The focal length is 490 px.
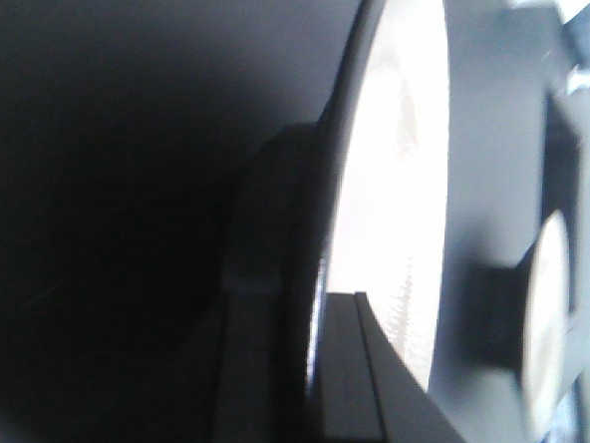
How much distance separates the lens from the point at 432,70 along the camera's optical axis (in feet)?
0.71

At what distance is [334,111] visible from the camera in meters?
0.10

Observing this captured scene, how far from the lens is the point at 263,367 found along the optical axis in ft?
0.25

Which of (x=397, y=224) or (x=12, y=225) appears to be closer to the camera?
(x=12, y=225)

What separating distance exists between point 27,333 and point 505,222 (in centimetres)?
52.3

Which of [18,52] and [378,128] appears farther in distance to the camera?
[378,128]

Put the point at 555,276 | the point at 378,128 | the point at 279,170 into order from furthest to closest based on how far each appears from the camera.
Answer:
the point at 555,276 → the point at 378,128 → the point at 279,170

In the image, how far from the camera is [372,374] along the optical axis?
0.08 m

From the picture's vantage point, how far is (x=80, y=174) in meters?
0.15

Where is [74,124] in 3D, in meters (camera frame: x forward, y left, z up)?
(0.152, 0.068, 0.030)

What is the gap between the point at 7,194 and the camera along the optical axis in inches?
5.33

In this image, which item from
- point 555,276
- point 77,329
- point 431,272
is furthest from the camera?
point 555,276

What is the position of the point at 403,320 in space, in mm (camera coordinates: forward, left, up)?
(250, -54, -50)

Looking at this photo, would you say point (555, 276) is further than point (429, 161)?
Yes

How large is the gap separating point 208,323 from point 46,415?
94mm

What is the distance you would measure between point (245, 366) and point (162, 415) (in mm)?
15

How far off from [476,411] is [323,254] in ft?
1.43

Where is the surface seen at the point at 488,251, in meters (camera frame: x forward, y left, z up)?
(0.502, -0.194, -0.030)

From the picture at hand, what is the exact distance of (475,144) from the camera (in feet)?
1.54

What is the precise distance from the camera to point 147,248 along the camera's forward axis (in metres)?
0.16

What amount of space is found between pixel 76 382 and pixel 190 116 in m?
0.10

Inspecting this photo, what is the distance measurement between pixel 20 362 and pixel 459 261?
360 millimetres

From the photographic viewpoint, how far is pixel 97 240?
15.7 centimetres
